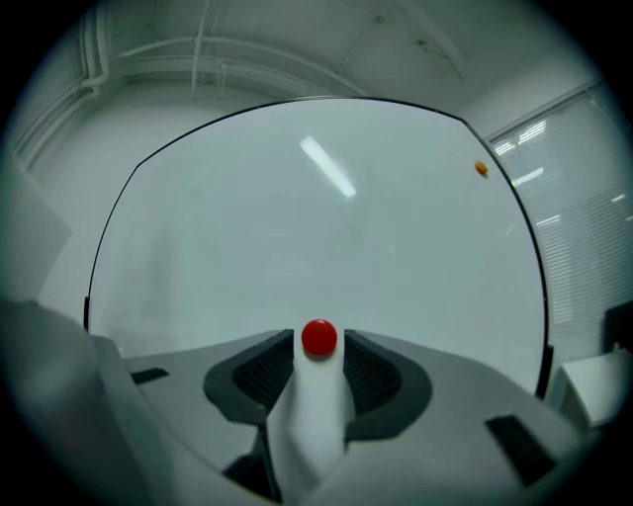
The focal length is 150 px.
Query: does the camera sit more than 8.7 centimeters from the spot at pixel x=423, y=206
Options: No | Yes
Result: Yes
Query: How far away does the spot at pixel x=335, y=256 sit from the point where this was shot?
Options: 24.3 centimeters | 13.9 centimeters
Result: 13.9 centimeters
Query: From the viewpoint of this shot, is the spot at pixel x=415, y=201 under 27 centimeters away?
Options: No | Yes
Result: Yes
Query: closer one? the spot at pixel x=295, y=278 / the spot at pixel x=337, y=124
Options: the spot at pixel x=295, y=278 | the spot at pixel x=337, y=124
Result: the spot at pixel x=295, y=278
